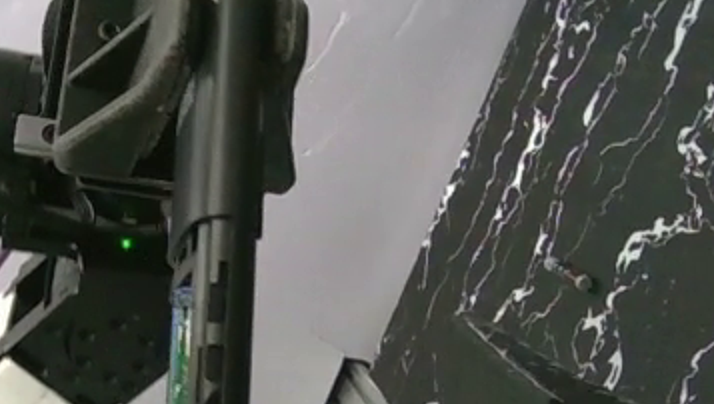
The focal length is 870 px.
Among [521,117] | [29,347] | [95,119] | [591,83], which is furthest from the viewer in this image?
[521,117]

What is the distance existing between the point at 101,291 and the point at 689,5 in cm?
42.9

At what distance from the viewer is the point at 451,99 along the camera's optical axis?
0.785 metres

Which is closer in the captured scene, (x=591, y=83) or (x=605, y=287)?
(x=605, y=287)

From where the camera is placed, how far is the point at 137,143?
208 millimetres

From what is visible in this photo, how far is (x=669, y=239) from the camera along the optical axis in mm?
528

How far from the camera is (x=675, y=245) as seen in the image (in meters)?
0.523

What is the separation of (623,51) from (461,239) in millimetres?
199

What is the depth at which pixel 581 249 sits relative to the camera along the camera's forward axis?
1.950 feet

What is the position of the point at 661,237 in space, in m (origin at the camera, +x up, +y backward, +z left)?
(-0.021, -0.536, -0.177)

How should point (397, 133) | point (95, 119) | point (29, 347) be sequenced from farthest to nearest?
point (397, 133) → point (29, 347) → point (95, 119)

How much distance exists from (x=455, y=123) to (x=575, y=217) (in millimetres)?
206

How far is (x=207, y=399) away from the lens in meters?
0.143

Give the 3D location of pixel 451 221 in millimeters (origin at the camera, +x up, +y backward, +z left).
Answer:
(-17, -757, -78)

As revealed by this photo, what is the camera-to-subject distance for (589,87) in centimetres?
64.8

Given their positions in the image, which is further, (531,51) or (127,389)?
(531,51)

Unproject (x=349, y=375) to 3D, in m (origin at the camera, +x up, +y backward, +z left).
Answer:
(-0.165, -0.827, 0.010)

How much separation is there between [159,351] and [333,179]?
0.435 m

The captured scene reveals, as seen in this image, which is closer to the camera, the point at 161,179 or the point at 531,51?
the point at 161,179

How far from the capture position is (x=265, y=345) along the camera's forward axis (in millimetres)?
789

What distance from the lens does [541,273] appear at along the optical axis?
0.626m

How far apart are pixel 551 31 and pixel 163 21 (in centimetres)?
57.7

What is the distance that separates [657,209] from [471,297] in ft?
0.616
